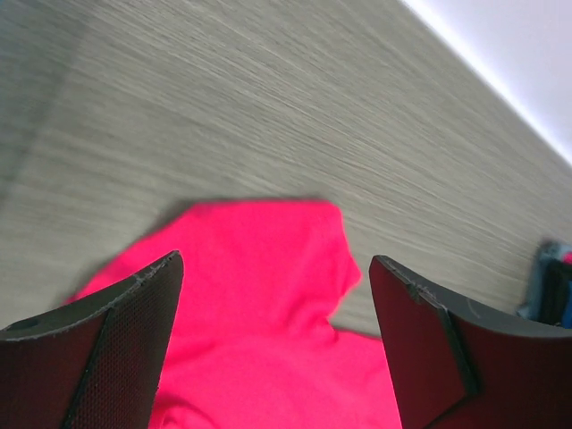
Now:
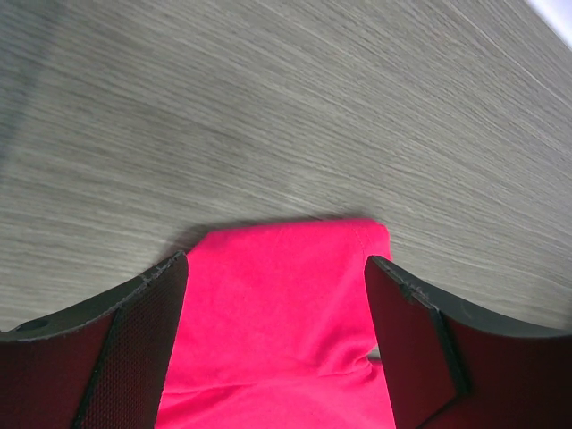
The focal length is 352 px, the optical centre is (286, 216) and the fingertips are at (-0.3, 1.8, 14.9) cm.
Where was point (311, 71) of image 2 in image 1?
[273, 82]
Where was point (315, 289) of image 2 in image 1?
[283, 258]
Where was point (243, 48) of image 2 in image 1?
[221, 62]
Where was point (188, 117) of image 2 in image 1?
[178, 112]
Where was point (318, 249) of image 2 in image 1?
[285, 225]
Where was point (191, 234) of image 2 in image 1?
[179, 205]
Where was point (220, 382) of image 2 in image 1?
[203, 335]
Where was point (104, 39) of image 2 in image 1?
[115, 51]
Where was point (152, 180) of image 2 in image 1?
[150, 161]
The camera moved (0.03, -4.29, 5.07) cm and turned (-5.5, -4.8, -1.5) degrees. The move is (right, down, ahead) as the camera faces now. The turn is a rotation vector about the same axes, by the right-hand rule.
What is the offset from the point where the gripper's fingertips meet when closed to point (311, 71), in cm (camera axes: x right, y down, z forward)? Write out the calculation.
Match in image 1: (273, 82)
Lens distortion: small
Corrected for the turn = (273, 82) rotated by (5.5, 4.8, 1.5) degrees = (307, 42)
Disparity in y = 42 − 71 = -29 px
Pixels from centre = 42 − 216 = -174 px
Depth = (focal length × move down − pixels from centre × move ahead) ÷ disparity = (352 × (-4.29) − (-174) × 5.07) ÷ (-29) = (-1510.08 − (-882.18)) ÷ (-29) = -627.9 ÷ (-29) = 21.7 cm
Right of the camera = (x − centre x) × depth ÷ focal length = (311 − 286) × 21.7 ÷ 352 = 1.5 cm
Down from the camera = (y − centre y) × depth ÷ focal length = (71 − 216) × 21.7 ÷ 352 = -8.9 cm
From the fingertips = (right, down, depth) − fingertips = (1.5, -8.9, 21.7) − (-0.3, 1.8, 14.9) = (1.8, -10.7, 6.8) cm
Between the fingers? no
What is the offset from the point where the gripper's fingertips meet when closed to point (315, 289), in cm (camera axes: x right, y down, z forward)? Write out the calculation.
Match in image 1: (283, 258)
Lens distortion: small
Corrected for the turn = (283, 258) rotated by (5.5, 4.8, 1.5) degrees = (312, 224)
Disparity in y = 224 − 289 = -65 px
Pixels from centre = 224 − 216 = 8 px
Depth = (focal length × move down − pixels from centre × move ahead) ÷ disparity = (352 × (-4.29) − 8 × 5.07) ÷ (-65) = (-1510.08 − 40.56) ÷ (-65) = -1550.64 ÷ (-65) = 23.9 cm
Right of the camera = (x − centre x) × depth ÷ focal length = (315 − 286) × 23.9 ÷ 352 = 2.0 cm
Down from the camera = (y − centre y) × depth ÷ focal length = (289 − 216) × 23.9 ÷ 352 = 5.0 cm
From the fingertips = (right, down, depth) − fingertips = (2.0, 5.0, 23.9) − (-0.3, 1.8, 14.9) = (2.3, 3.2, 9.0) cm
Between the fingers? no
